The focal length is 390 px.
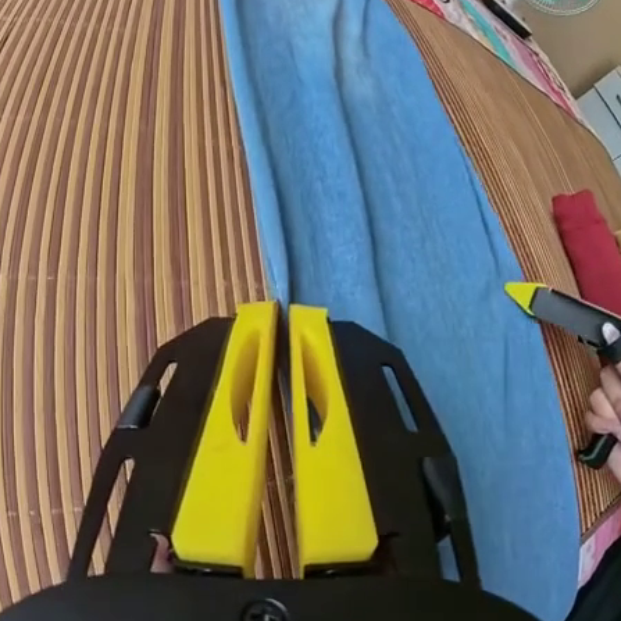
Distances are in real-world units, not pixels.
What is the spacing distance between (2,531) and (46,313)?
0.313 ft

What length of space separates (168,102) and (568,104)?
143.1 cm

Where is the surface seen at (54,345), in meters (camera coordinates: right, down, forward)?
(-0.110, 0.015, 0.147)

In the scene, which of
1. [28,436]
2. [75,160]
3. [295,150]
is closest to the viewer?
[28,436]

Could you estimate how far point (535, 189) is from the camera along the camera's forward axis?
526mm

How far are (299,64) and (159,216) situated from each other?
0.676 ft

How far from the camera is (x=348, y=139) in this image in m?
0.282

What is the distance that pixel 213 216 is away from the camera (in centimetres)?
20.6

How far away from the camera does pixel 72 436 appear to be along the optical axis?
137 mm

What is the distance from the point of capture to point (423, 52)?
1.692ft

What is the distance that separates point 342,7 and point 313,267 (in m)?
0.371

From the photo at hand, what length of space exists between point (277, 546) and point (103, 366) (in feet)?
0.370

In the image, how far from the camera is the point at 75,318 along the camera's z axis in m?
0.155

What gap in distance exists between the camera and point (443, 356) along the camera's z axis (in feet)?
0.854

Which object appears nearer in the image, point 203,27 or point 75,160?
point 75,160

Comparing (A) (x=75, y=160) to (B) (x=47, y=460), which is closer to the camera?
(B) (x=47, y=460)

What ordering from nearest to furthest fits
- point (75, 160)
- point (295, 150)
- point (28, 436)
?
point (28, 436)
point (75, 160)
point (295, 150)

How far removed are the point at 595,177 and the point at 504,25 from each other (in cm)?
71.8

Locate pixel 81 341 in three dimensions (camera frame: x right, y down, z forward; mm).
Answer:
(-99, 13, 152)

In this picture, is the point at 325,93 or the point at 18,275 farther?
the point at 325,93

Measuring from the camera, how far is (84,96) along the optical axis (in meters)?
0.193

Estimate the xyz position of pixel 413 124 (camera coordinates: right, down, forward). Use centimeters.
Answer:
(10.0, -17.8, 34.8)

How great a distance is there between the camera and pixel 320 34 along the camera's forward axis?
13.09 inches
